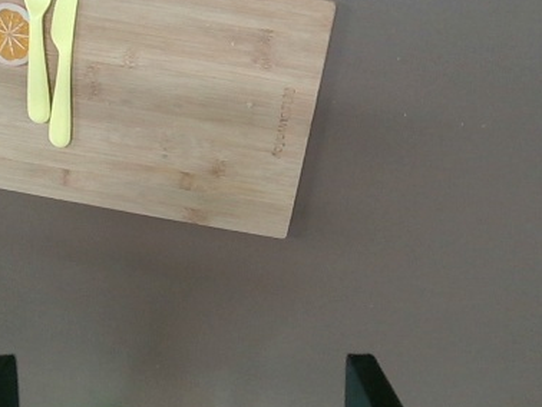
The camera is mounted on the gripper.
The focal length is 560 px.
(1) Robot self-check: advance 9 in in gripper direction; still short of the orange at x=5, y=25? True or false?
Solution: true
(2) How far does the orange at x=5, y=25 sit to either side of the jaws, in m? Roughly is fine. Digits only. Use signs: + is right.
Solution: -0.19
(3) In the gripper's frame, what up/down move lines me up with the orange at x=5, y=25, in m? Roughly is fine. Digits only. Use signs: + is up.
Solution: 0.15
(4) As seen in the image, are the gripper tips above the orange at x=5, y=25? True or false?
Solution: false
